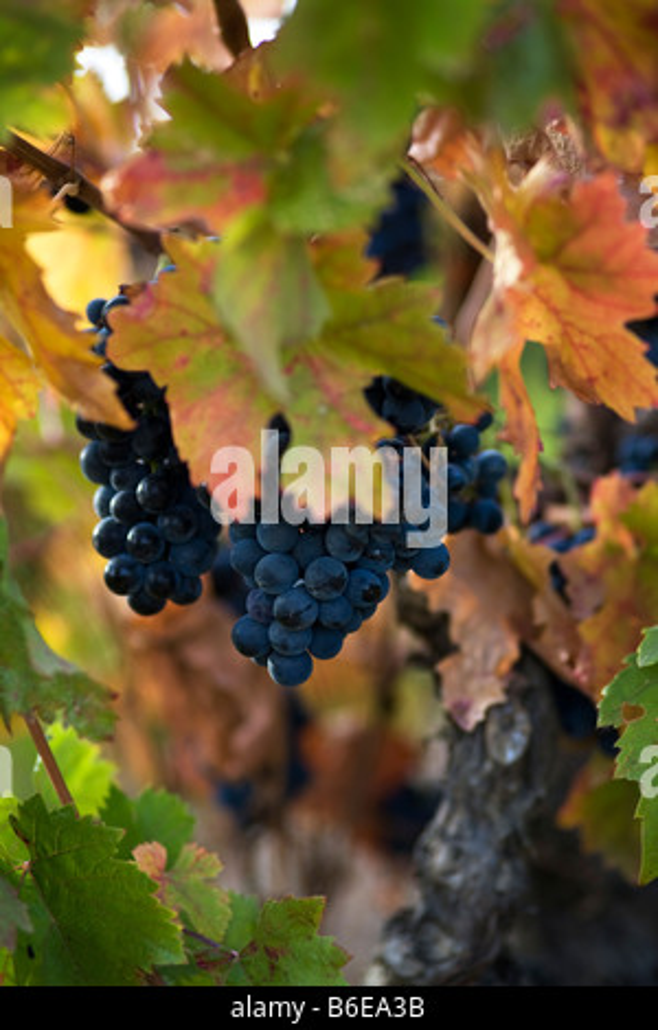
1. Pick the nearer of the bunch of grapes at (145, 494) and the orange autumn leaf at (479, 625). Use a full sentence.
The nearer to the camera, of the bunch of grapes at (145, 494) and the orange autumn leaf at (479, 625), is the bunch of grapes.
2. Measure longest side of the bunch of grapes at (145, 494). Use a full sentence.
The length of the bunch of grapes at (145, 494) is about 0.129 m.
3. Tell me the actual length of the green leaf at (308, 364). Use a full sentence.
At full length, the green leaf at (308, 364) measures close to 0.123 m.
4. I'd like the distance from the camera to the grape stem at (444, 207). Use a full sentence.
The camera sees the grape stem at (444, 207) at a depth of 0.602 m.
